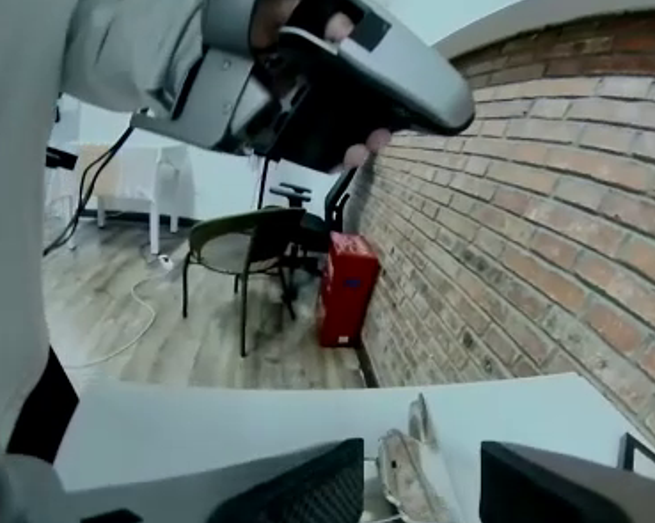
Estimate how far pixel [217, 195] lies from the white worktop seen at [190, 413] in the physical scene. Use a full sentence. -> distance from the white worktop seen at [190, 413] to pixel [217, 195] is roughly 257.8 cm
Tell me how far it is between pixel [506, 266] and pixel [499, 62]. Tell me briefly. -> Pixel [506, 266] and pixel [499, 62] sit about 66.8 cm from each other.
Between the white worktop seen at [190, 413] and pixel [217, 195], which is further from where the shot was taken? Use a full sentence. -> Of pixel [217, 195] and the white worktop seen at [190, 413], the one farther from the camera is pixel [217, 195].
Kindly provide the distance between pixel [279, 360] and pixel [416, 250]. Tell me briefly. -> Going straight from pixel [279, 360] to pixel [416, 250] covers 81.4 cm.
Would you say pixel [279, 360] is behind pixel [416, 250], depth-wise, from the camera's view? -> yes
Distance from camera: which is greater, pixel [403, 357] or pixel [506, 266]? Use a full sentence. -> When pixel [403, 357] and pixel [506, 266] are compared by camera distance, the farther is pixel [403, 357].
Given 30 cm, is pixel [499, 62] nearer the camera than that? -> no
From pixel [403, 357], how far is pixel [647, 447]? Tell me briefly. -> Pixel [403, 357] and pixel [647, 447] are 79.3 cm apart.
